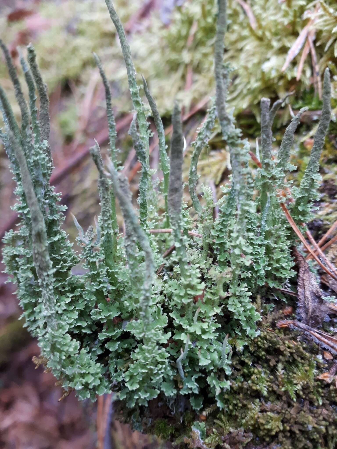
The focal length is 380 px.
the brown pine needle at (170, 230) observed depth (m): 0.08
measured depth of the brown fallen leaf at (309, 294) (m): 0.07
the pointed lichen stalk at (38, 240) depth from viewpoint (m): 0.05
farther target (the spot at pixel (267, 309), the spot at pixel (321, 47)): spot at pixel (321, 47)
